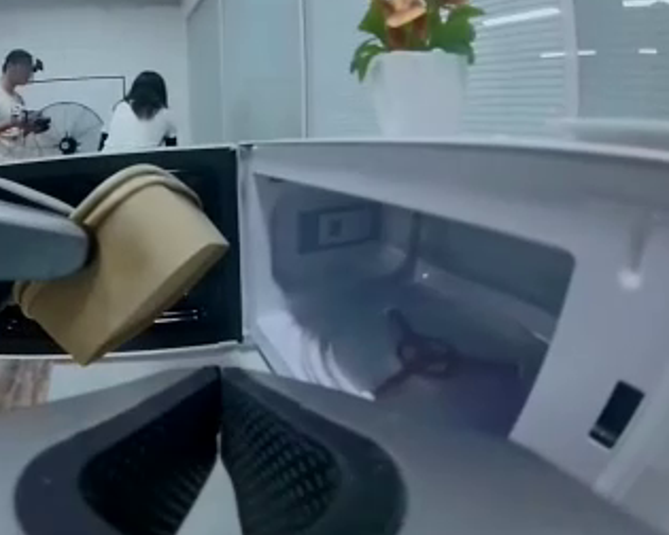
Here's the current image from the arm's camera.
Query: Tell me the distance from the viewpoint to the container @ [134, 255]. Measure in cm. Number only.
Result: 12.1
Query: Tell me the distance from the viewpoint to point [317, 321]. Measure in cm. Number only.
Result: 38.0
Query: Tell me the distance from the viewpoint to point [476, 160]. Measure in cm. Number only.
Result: 11.7
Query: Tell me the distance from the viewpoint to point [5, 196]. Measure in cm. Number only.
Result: 10.0
